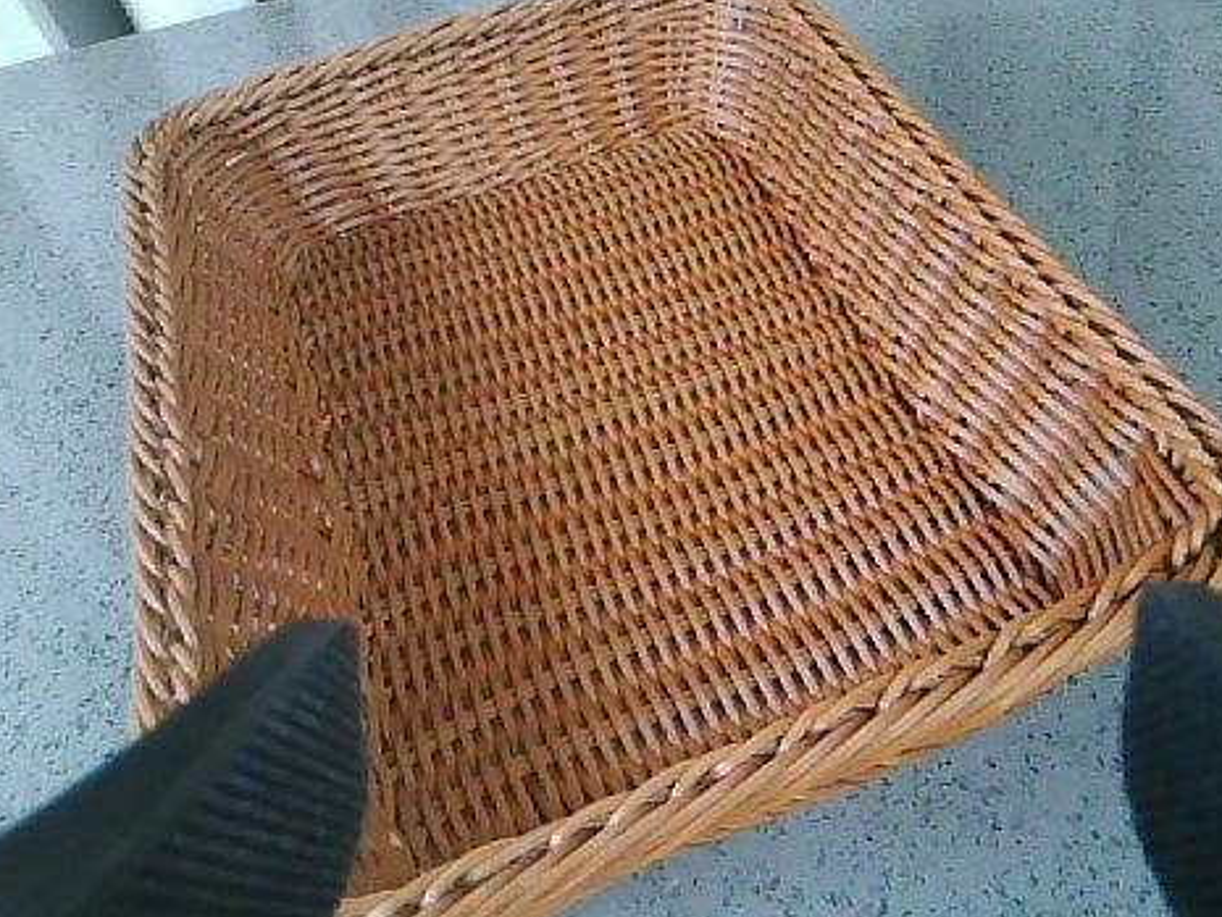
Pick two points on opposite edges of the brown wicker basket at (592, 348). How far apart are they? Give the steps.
Real size ≈ 23.9 cm
Edges: (138, 608), (1023, 224)
Size in pixels = √((1023 − 138)² + (608 − 224)²) = 965 px
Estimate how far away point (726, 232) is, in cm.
45.4
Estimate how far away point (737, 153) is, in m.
0.489
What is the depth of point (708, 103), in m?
0.503
